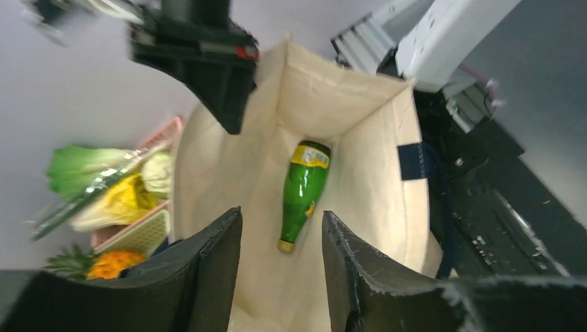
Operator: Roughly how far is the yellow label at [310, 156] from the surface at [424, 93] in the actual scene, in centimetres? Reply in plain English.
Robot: In the real scene, the yellow label at [310, 156] and the surface at [424, 93] are separated by 20.0 cm, point to point.
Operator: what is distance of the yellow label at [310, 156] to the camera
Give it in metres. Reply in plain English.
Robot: In this image, the depth of the yellow label at [310, 156] is roughly 0.489 m.
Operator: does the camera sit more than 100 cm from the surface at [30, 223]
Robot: No.
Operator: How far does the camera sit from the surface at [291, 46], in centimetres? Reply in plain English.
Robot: From the viewpoint of this photo, the surface at [291, 46] is 29.2 cm away.
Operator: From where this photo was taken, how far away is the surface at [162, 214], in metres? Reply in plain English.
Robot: The z-distance from the camera to the surface at [162, 214] is 0.586 m.
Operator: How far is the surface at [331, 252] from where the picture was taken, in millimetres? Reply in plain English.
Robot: From where the picture was taken, the surface at [331, 252] is about 112 mm away.
